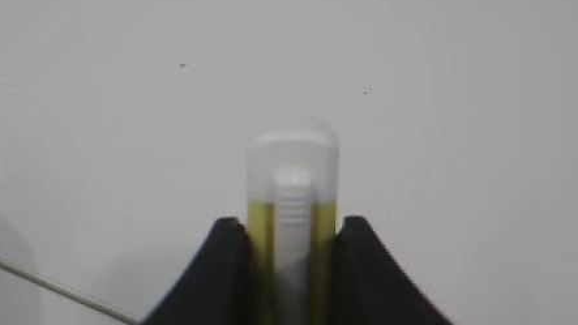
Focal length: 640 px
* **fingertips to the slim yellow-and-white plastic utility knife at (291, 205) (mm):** 14
